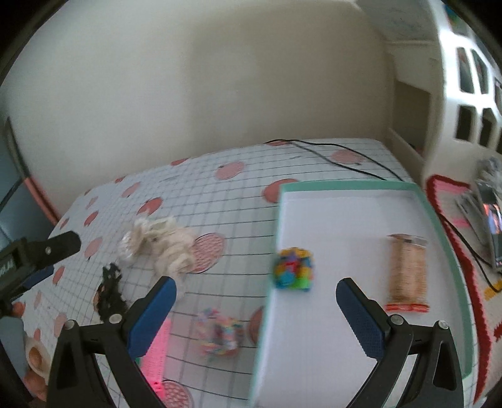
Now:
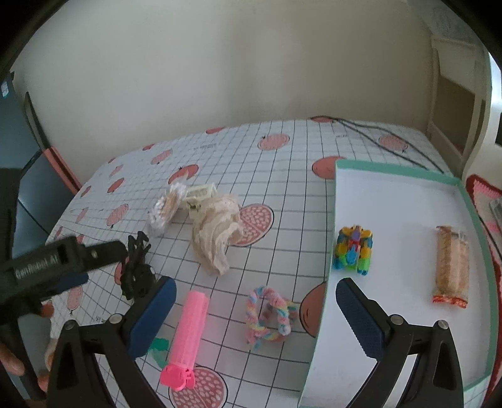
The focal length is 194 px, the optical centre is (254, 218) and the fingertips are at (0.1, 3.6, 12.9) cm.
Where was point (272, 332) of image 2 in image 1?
[222, 347]
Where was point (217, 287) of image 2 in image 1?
[176, 309]
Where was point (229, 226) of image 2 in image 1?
[178, 257]
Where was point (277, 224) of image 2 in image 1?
[228, 251]
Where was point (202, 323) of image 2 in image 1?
[166, 341]
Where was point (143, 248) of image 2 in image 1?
[115, 278]
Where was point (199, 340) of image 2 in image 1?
[164, 357]
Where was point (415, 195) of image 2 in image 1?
[366, 206]
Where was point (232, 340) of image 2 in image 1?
[192, 356]
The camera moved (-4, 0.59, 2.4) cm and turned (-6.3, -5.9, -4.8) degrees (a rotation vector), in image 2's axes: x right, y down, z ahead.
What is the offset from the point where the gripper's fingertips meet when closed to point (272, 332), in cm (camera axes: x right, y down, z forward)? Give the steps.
Match in image 1: (222, 347)
Lens distortion: too large to triangulate
Estimated depth ≈ 15.8 cm
Right of the camera ≈ 1.7 cm
Down from the camera ≈ 10.6 cm
From the fingertips = (right, down, depth) - fingertips = (1.7, 10.6, 15.8) - (0.1, 3.6, 12.9) = (1.6, 7.0, 2.9) cm
Between the fingers? no
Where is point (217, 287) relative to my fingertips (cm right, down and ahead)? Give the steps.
Match in image 1: (176, 309)
Lens distortion: too large to triangulate
Estimated depth ≈ 20.5 cm
Right of the camera ≈ -4.1 cm
Down from the camera ≈ 7.7 cm
From the fingertips = (right, down, depth) - fingertips = (-4.1, 7.7, 20.5) - (0.1, 3.6, 12.9) = (-4.2, 4.1, 7.6) cm
Between the fingers? no
